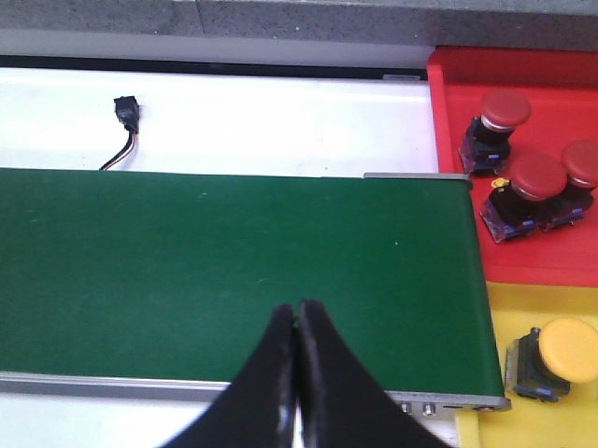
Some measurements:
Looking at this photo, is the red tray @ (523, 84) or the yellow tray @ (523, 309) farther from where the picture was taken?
red tray

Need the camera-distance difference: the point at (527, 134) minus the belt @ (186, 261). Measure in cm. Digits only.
12.9

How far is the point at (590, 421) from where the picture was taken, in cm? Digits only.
31.1

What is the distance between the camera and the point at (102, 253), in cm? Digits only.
31.2

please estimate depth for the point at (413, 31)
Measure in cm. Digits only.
41.6

